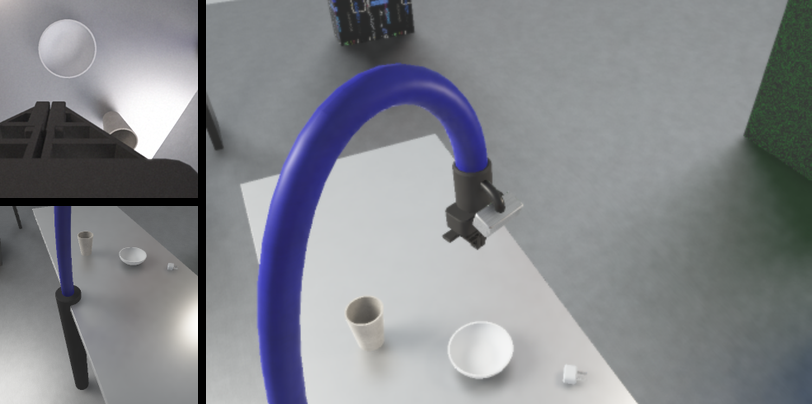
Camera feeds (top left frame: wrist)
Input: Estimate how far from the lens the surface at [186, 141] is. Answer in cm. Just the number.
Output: 159.4
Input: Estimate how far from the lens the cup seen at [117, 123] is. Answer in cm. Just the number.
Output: 36.5
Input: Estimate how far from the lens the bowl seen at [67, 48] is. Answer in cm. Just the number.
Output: 34.4
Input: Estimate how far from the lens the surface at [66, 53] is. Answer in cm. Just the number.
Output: 34.9
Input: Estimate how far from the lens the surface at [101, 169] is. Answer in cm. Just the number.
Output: 3.6
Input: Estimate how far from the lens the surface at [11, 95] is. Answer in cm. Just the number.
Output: 37.1
